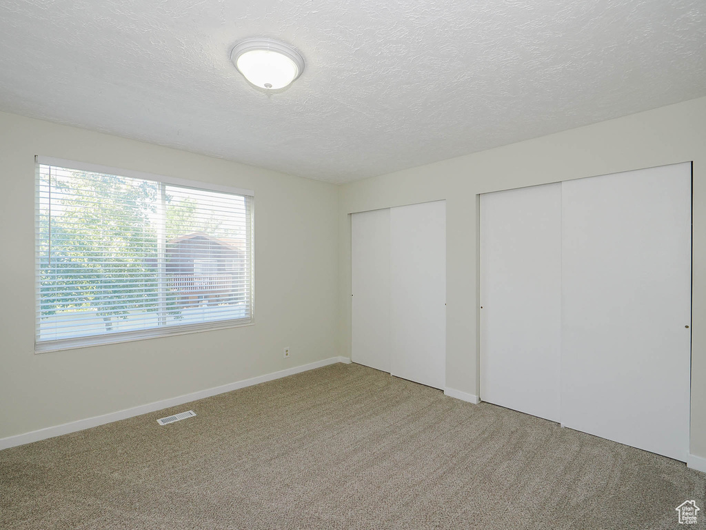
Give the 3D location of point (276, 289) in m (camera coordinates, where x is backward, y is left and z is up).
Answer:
(-4.47, 0.97, -0.31)

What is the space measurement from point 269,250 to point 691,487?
164 inches

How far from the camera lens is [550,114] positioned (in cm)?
275

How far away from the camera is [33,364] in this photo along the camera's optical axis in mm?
2844

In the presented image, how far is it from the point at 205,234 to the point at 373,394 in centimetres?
257

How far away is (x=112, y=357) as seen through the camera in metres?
3.21

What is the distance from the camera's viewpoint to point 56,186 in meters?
2.97

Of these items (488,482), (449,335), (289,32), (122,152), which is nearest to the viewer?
(289,32)

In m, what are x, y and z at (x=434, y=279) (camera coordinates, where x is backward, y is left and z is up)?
(-4.14, -0.95, -0.17)

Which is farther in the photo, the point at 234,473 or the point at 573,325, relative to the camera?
the point at 573,325

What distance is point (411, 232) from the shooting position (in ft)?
14.4

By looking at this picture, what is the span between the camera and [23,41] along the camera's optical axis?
1859 millimetres

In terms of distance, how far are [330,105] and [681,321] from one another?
3.00 m

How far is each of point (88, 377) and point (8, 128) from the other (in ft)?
6.90

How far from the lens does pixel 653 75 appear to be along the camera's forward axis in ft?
7.15

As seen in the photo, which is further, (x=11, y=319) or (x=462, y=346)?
(x=462, y=346)

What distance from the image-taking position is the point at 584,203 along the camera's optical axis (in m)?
3.01

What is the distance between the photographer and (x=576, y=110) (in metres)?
2.66

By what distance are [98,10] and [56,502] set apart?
8.92 feet

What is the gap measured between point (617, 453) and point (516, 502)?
45.3 inches

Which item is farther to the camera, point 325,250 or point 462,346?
point 325,250

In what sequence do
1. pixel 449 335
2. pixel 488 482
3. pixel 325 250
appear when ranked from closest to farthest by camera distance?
pixel 488 482
pixel 449 335
pixel 325 250

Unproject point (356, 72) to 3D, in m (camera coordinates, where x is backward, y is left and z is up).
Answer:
(-2.14, -0.02, 1.17)
